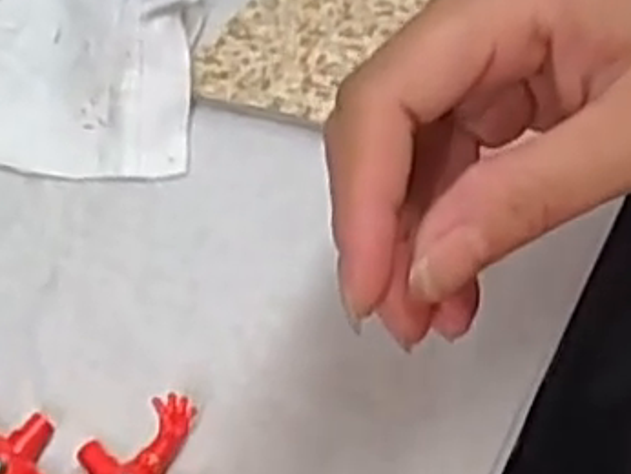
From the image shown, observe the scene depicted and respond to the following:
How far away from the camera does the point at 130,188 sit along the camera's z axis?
314 mm

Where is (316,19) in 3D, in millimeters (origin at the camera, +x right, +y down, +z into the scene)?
(0, -60, 325)

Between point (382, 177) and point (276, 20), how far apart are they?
4.69 inches

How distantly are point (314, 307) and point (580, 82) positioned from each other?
103 millimetres

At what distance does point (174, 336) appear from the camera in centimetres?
30.2

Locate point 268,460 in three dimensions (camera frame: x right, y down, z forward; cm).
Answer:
(-1.1, 5.5, 29.1)

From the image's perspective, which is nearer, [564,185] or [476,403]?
[564,185]

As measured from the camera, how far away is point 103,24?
31.6cm

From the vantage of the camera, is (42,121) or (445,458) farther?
(42,121)

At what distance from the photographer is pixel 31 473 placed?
0.283 metres

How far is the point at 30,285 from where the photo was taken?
0.307 m

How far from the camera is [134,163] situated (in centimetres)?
31.5

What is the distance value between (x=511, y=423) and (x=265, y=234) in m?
0.079

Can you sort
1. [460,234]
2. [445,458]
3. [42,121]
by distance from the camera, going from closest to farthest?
[460,234] → [445,458] → [42,121]

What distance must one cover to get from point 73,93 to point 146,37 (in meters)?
0.026

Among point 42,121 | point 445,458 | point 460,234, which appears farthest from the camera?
point 42,121

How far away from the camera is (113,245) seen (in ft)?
1.020

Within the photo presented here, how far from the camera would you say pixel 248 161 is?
1.046 ft

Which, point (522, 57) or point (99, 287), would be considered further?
point (99, 287)

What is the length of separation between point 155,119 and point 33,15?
46 millimetres

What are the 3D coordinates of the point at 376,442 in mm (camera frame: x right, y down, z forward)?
(15, 51, 294)

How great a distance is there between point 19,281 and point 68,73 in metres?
0.059

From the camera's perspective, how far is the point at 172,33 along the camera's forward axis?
0.318m
